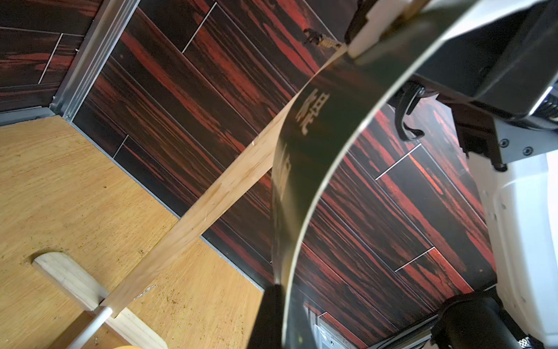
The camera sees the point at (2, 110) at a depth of 39.1 centimeters.
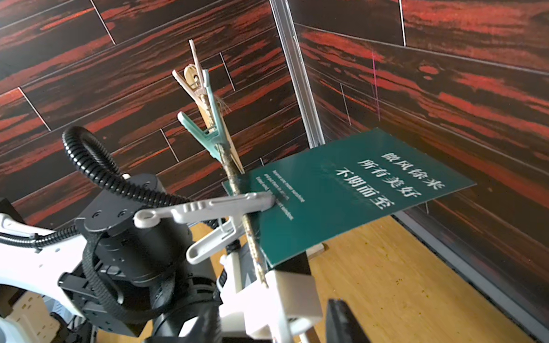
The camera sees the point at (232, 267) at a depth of 21.5 centimeters.
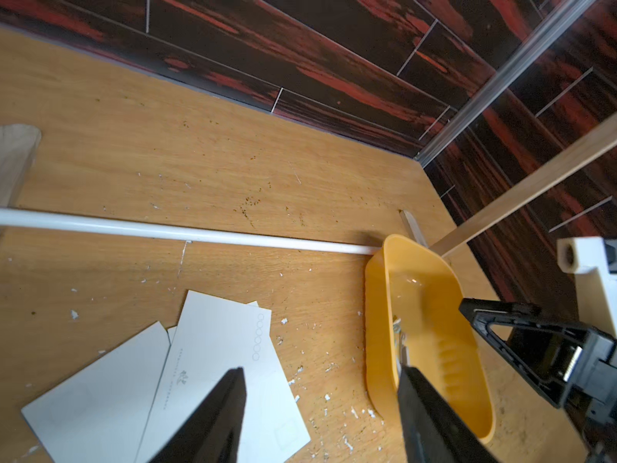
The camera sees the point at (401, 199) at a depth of 59.6 centimeters.
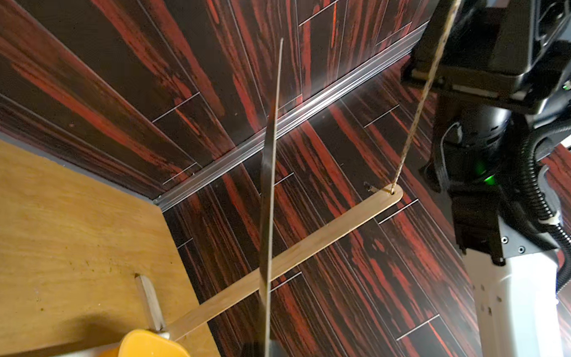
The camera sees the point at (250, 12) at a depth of 46.8 centimeters.
